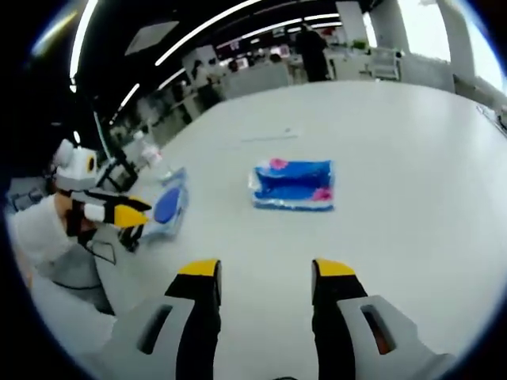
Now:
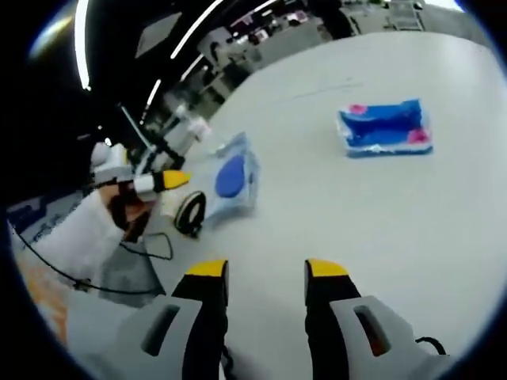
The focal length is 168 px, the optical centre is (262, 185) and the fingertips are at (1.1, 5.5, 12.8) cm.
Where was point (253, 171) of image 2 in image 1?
[183, 205]
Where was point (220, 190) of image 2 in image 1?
[156, 215]
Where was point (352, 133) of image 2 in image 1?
[261, 187]
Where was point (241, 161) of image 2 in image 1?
[177, 194]
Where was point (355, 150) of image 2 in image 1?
[260, 202]
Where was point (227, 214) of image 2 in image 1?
[156, 237]
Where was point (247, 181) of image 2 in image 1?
[176, 213]
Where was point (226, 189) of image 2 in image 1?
[160, 216]
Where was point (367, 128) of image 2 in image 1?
[278, 183]
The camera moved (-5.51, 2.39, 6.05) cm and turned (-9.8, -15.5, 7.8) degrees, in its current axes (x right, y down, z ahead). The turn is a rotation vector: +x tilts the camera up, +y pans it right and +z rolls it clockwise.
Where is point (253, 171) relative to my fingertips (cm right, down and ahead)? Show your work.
In image 1: (183, 205)
Lens distortion: too large to triangulate
Depth by eye ≈ 30.4 cm
Right of the camera = (x - centre x) * depth / focal length = (253 - 262) * 30.4 / 168 = -1.6 cm
Down from the camera = (y - centre y) * depth / focal length = (171 - 185) * 30.4 / 168 = -2.5 cm
From the fingertips = (right, down, depth) - fingertips = (-1.6, -2.5, 30.4) - (1.1, 5.5, 12.8) = (-2.7, -8.0, 17.6) cm
Between the fingers? no
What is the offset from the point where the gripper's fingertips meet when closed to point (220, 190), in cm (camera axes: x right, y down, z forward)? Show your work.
In image 1: (156, 215)
Lens distortion: too large to triangulate
Depth by eye ≈ 33.2 cm
Right of the camera = (x - centre x) * depth / focal length = (220 - 262) * 33.2 / 168 = -8.3 cm
Down from the camera = (y - centre y) * depth / focal length = (190 - 185) * 33.2 / 168 = 1.0 cm
From the fingertips = (right, down, depth) - fingertips = (-8.3, 1.0, 33.2) - (1.1, 5.5, 12.8) = (-9.4, -4.5, 20.4) cm
Between the fingers? no
